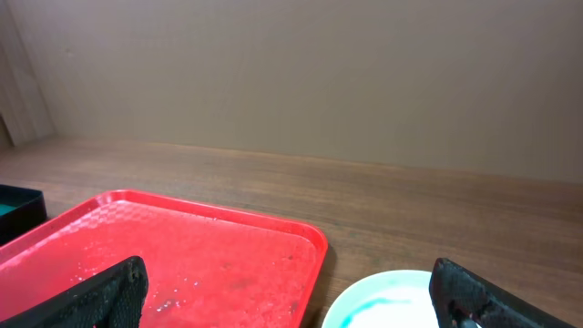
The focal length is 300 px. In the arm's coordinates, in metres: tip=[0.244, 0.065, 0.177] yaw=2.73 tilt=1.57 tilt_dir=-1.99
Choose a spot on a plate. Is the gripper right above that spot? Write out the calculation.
Plate: at (385, 301)
Where the gripper would land: below the image
Offset right in the image ~ 0.089 m
Offset up in the image ~ 0.135 m
Image right, in the arm's axes = (cos(yaw), sin(yaw)) = (cos(2.73), sin(2.73)) = (-0.916, 0.400)
Image up, in the arm's axes = (-sin(yaw), cos(yaw)) = (-0.400, -0.916)
Move = offset right * image right + offset up * image up = 0.089 * (-0.916, 0.400) + 0.135 * (-0.400, -0.916) = (-0.136, -0.088) m
New position = tip + move = (0.244, 0.065) + (-0.136, -0.088) = (0.108, -0.023) m
Distance to move = sqrt((-0.136)**2 + (-0.088)**2) = 0.162 m
Lined up (within 0.02 m)? 0.162 >= 0.02, so no
